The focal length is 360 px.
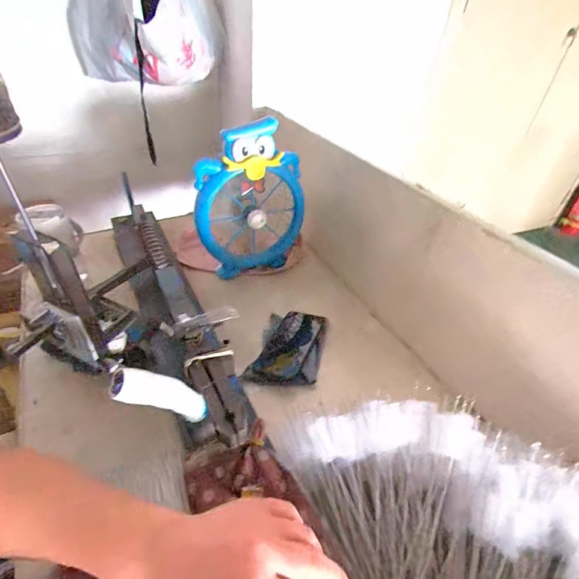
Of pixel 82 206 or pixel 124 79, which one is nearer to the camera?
pixel 124 79

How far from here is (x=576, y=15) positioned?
151.0 centimetres

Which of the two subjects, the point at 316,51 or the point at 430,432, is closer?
the point at 430,432

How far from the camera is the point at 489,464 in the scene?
35.6 centimetres

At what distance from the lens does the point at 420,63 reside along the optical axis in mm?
1364

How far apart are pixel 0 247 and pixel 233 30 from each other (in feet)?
2.880

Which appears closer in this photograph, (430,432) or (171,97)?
(430,432)

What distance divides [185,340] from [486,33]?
5.356ft

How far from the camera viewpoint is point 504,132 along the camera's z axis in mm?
1791

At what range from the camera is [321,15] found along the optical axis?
100.5cm

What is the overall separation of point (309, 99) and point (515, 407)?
1.066 m

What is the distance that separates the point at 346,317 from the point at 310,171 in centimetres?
31.0

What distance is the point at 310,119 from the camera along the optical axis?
1.253 metres

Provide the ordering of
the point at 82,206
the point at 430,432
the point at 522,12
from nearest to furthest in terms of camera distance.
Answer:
1. the point at 430,432
2. the point at 82,206
3. the point at 522,12

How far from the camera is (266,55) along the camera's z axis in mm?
896

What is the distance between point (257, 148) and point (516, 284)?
47.2cm

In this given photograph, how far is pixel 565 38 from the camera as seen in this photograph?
5.146 ft

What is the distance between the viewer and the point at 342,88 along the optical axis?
4.063ft

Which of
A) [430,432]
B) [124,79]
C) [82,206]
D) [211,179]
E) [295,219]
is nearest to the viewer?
[430,432]

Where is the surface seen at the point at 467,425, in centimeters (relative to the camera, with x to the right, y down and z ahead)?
(18.2, 13.9, 36.9)

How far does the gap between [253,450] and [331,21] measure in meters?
1.163

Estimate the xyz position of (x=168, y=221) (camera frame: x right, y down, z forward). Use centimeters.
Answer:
(-32.6, -18.3, 97.3)

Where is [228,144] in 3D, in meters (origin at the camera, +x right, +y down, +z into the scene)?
(-0.111, -0.265, 0.657)
